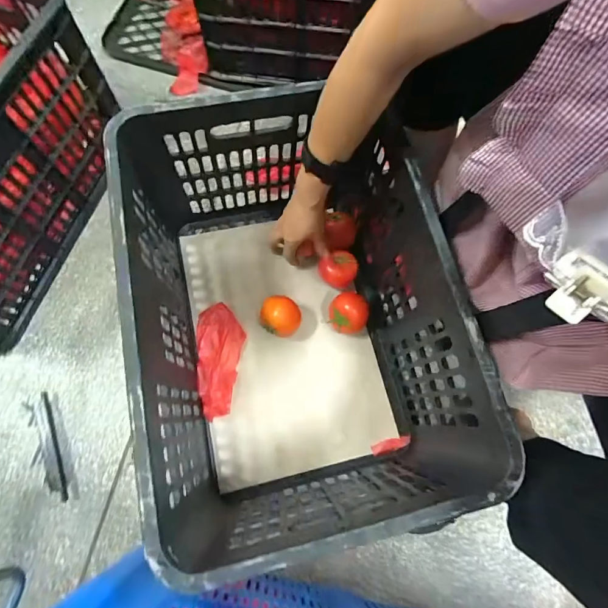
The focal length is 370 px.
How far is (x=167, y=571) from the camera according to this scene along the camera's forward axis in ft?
0.992

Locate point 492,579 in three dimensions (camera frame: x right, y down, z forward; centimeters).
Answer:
(27.1, 39.6, 54.9)

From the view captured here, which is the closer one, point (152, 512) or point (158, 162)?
point (152, 512)

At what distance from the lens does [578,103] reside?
0.654 feet

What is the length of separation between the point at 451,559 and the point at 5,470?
0.678m

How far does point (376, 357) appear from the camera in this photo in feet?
2.090

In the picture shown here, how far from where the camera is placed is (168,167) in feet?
2.015

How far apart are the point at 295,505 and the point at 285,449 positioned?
0.135 meters

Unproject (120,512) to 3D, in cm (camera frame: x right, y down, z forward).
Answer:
(-27.1, 30.7, 55.0)

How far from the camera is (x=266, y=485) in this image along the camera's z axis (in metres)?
0.543

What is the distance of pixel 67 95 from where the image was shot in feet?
1.770

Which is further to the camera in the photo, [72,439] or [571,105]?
[72,439]

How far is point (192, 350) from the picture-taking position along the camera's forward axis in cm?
58.1

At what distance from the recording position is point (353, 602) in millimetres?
485

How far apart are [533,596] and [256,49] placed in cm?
100.2

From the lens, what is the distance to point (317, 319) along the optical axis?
64.0 cm

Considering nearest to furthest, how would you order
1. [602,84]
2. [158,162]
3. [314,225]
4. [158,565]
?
1. [602,84]
2. [158,565]
3. [314,225]
4. [158,162]

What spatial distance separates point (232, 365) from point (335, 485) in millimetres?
238

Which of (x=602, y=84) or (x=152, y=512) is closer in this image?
(x=602, y=84)

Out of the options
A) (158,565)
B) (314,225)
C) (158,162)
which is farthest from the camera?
(158,162)

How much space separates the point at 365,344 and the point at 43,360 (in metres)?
0.527

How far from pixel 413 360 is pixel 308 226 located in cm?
23.9

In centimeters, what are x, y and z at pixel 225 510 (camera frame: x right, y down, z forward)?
(-10.0, 25.8, 47.0)
